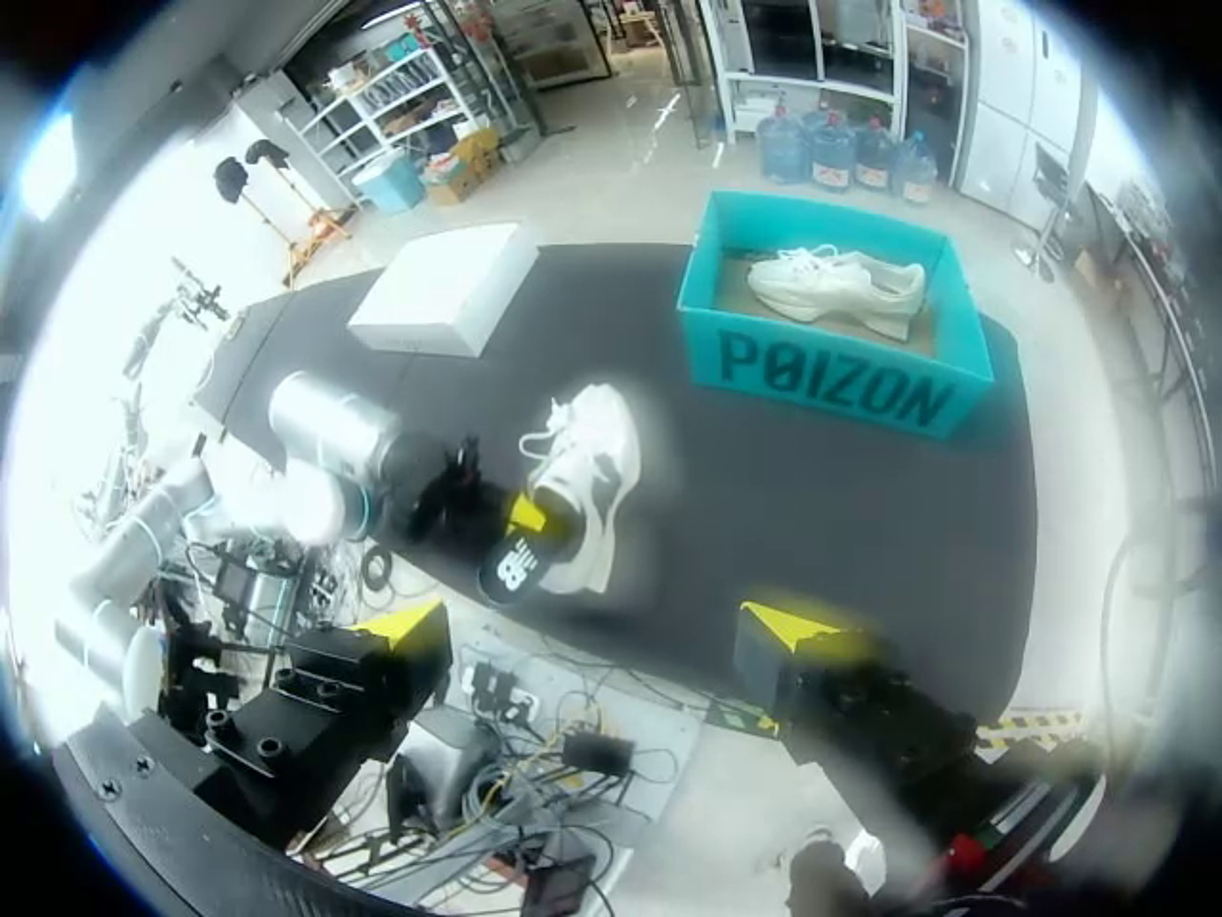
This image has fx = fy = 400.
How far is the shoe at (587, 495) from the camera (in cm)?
52.1
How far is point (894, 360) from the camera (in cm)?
34.7
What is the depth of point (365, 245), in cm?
298.0
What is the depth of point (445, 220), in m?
2.575
